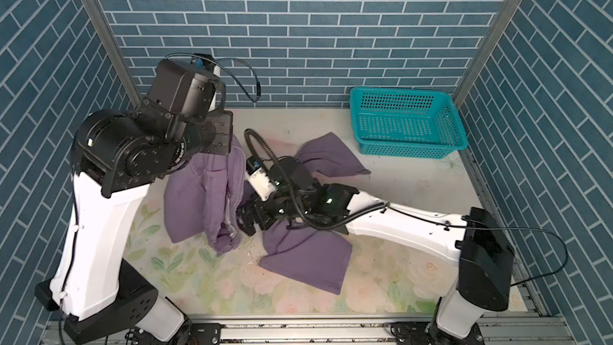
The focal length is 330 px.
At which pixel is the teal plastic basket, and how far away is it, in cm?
(386, 122), 118.9 cm
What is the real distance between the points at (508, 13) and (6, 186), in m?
1.34
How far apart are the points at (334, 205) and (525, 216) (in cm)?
68.2
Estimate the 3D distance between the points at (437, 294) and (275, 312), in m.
0.41
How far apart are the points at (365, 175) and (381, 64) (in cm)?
38.7
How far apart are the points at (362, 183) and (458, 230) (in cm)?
55.5
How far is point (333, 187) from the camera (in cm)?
60.4
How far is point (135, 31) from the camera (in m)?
1.02
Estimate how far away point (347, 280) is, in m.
0.84
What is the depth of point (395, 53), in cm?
108.5
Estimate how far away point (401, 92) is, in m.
1.17
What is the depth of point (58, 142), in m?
0.81
